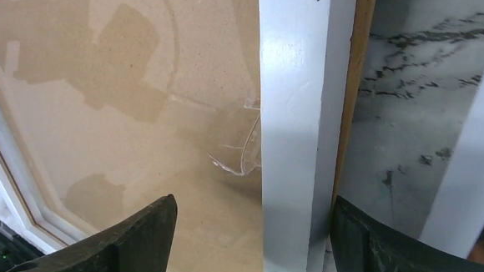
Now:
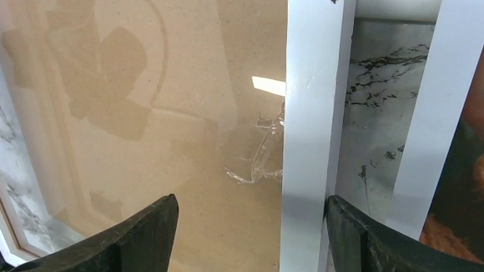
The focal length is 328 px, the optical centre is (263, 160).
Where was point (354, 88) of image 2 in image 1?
[380, 73]
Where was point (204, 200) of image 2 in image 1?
[197, 204]
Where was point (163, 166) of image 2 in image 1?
[148, 164]
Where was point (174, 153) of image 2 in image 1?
[159, 150]
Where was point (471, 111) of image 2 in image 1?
out of view
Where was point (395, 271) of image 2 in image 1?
on the gripper
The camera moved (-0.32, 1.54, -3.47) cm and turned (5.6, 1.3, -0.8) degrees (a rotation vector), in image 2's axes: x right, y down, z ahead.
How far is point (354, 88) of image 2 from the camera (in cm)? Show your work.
Same point in image 1: (380, 73)
Lens distortion: small
Without the rotation = (380, 73) rotated by (-5.6, -1.3, 0.8) degrees = (370, 109)
Disparity in y = 109 − 88 = 21 px
Pixels from centre = 109 − 160 = -51 px
Depth = (focal length × move down − pixels from centre × move ahead) / disparity = (328 × 1.54 − (-51) × (-3.47)) / 21 = (505.12 − 176.97) / 21 = 328.15 / 21 = 15.6 cm
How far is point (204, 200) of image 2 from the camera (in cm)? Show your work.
Same point in image 1: (197, 204)
Lens distortion: small
Without the rotation = (197, 204) rotated by (-5.6, -1.3, 0.8) degrees = (187, 236)
Disparity in y = 236 − 200 = 36 px
Pixels from centre = 236 − 160 = 76 px
Depth = (focal length × move down − pixels from centre × move ahead) / disparity = (328 × 1.54 − 76 × (-3.47)) / 36 = (505.12 − (-263.72)) / 36 = 768.84 / 36 = 21.4 cm
